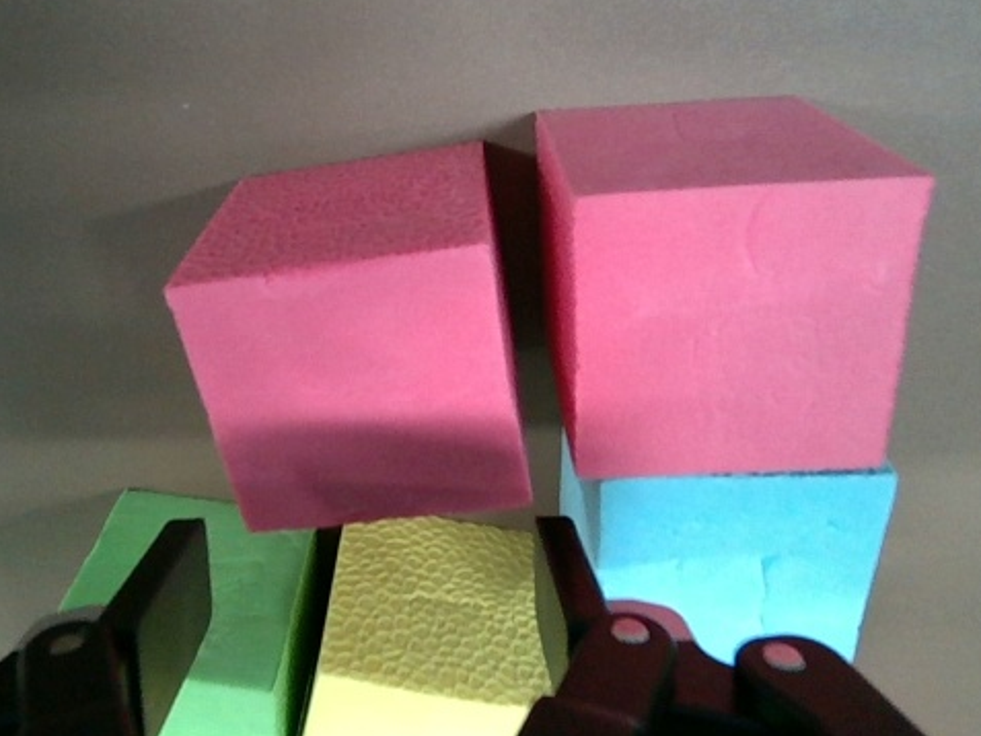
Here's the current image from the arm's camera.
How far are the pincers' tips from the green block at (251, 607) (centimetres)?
approx. 6 centimetres
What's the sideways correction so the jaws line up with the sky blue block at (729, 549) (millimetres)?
right by 74 millimetres
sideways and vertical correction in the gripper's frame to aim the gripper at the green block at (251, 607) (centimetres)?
left by 3 centimetres, then down by 4 centimetres
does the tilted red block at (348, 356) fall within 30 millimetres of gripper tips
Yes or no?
no
